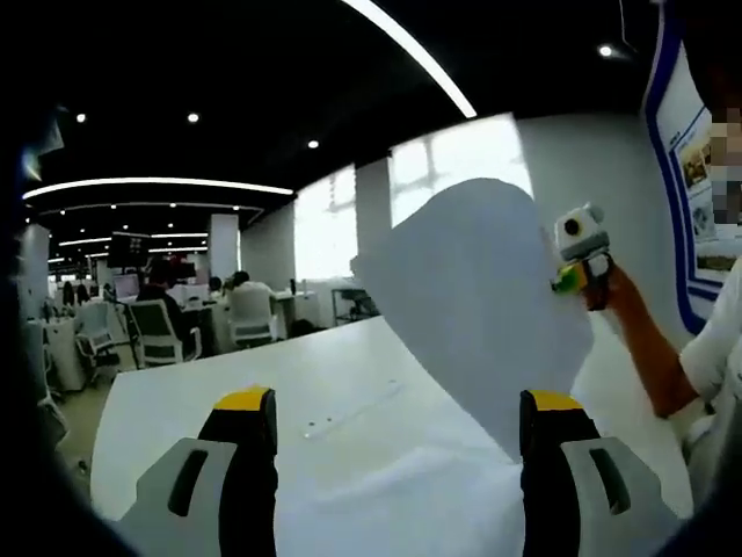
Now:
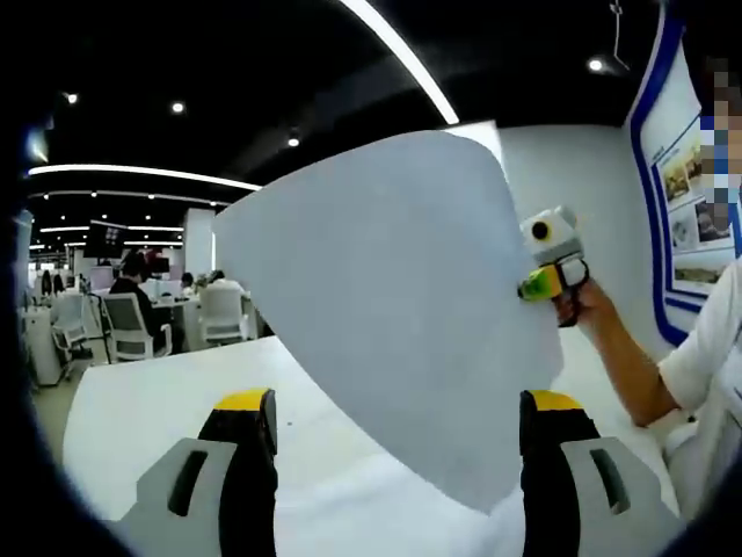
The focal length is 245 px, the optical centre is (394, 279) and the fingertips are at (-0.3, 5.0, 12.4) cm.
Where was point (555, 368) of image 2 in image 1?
[583, 357]
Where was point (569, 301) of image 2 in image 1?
[598, 287]
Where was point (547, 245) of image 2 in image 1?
[578, 239]
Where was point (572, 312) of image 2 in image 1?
[600, 297]
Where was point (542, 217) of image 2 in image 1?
[572, 215]
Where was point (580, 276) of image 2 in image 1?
[604, 268]
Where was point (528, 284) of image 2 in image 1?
[557, 282]
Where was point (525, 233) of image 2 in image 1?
[558, 231]
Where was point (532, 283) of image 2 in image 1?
[562, 280]
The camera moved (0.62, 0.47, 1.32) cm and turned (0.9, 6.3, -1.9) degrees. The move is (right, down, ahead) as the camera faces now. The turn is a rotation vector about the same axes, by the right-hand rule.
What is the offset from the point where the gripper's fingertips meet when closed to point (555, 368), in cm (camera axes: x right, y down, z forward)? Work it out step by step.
Same point in image 1: (583, 357)
Lens distortion: too large to triangulate
Estimated depth ≈ 23.3 cm
Right of the camera ≈ 19.5 cm
Down from the camera ≈ 10.7 cm
From the fingertips = (right, down, depth) - fingertips = (19.5, 10.7, 23.3) - (-0.3, 5.0, 12.4) = (19.8, 5.7, 10.9) cm
Between the fingers? no
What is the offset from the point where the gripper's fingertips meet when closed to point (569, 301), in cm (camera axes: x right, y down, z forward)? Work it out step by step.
Same point in image 1: (598, 287)
Lens distortion: too large to triangulate
Estimated depth ≈ 25.0 cm
Right of the camera ≈ 22.2 cm
Down from the camera ≈ 2.7 cm
From the fingertips = (right, down, depth) - fingertips = (22.2, 2.7, 25.0) - (-0.3, 5.0, 12.4) = (22.5, -2.3, 12.6) cm
Between the fingers? no
